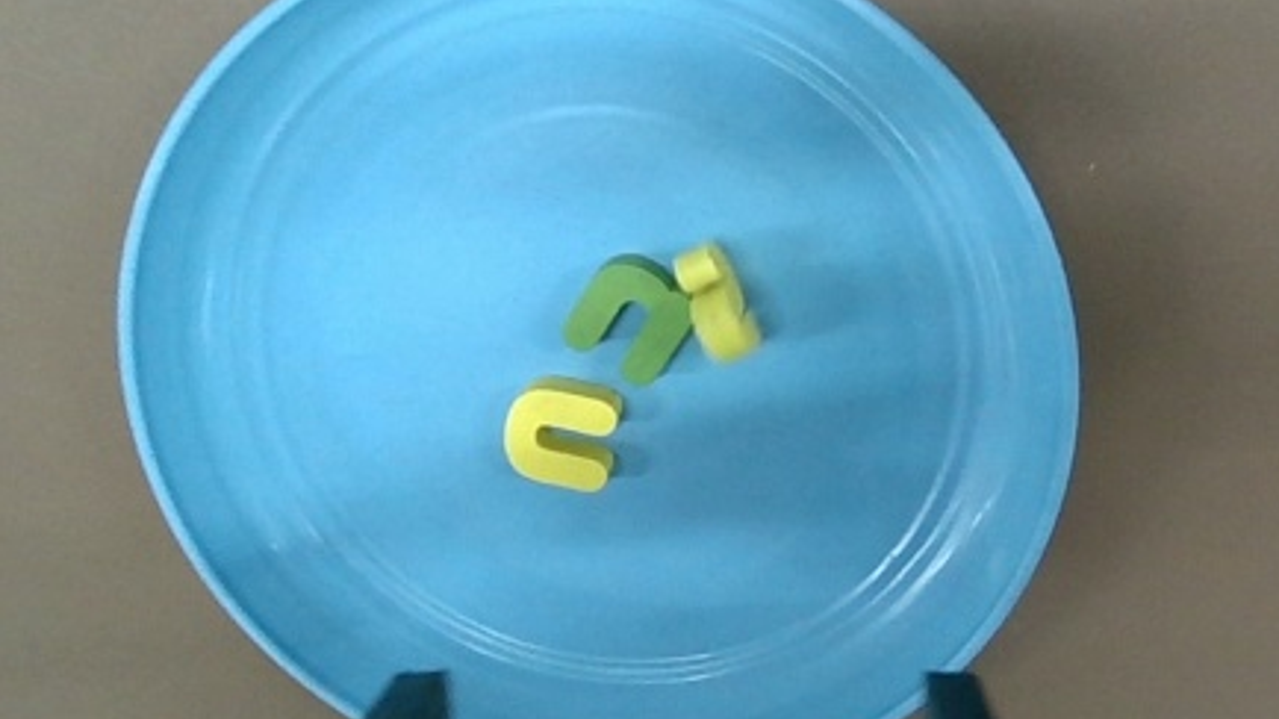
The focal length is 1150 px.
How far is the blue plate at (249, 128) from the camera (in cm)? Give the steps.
Real size ≈ 19.4 cm
Edge pixels: (164, 138), (1035, 563)
Size in the image = sqrt((1035 - 164)^2 + (563 - 138)^2) = 969 px
Depth = focal length * real size / size in the image = 1150 * 19.4 / 969 = 23.0 cm
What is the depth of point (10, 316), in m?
0.26
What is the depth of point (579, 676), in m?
0.27
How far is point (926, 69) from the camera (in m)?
0.21
